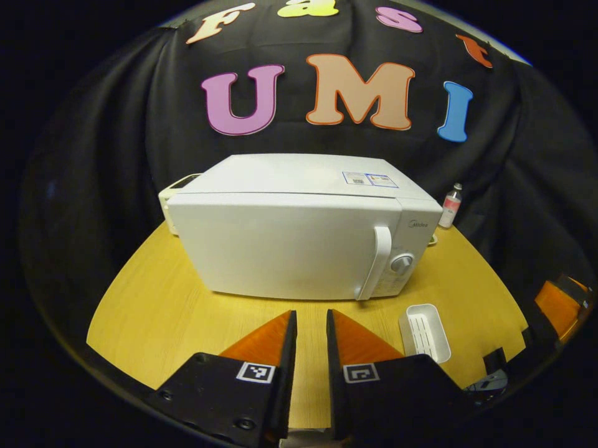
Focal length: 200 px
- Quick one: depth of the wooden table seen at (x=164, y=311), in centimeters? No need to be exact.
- Maybe 31 centimeters.
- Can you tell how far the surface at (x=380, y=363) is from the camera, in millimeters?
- It's 65 millimeters away.
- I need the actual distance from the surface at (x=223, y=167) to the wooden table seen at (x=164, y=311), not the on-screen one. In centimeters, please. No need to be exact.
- Roughly 37 centimeters.
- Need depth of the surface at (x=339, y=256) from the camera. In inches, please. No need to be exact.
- The depth is 11 inches.
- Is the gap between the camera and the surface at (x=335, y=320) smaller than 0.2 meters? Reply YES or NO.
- YES
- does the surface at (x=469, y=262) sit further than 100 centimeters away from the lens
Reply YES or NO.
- NO
